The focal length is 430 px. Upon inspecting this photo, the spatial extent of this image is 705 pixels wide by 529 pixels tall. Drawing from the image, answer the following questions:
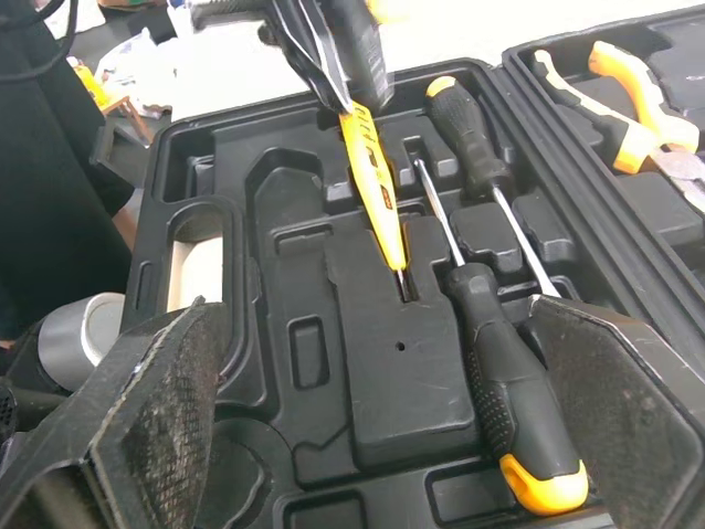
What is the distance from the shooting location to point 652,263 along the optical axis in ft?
0.50

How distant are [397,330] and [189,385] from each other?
0.09m

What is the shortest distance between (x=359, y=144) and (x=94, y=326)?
30.6 cm

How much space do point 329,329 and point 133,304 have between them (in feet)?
0.25

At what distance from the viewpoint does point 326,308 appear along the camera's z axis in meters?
0.17

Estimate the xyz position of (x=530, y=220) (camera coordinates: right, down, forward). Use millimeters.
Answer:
(73, -18, 177)

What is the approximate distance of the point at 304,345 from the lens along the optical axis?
0.17 m

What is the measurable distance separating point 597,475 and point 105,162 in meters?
0.21

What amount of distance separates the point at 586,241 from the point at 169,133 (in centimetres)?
20.9

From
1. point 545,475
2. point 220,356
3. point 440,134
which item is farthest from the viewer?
point 440,134

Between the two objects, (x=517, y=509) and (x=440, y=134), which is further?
(x=440, y=134)

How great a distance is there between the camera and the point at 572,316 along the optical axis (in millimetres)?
83

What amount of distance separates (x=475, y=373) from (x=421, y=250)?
0.06 m

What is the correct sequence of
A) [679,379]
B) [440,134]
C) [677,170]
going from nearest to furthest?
[679,379] → [677,170] → [440,134]

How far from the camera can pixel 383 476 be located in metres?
0.13

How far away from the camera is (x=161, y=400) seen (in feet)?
0.20

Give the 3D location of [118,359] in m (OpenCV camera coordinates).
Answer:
(-0.036, 0.015, 0.067)

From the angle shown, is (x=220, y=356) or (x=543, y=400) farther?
(x=543, y=400)

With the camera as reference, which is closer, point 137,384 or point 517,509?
point 137,384

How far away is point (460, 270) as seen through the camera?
0.544 feet

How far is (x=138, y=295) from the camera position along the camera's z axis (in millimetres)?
170

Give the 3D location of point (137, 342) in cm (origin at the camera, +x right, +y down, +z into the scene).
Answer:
(-3.5, 1.3, 7.1)

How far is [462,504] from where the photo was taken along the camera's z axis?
12.9 centimetres
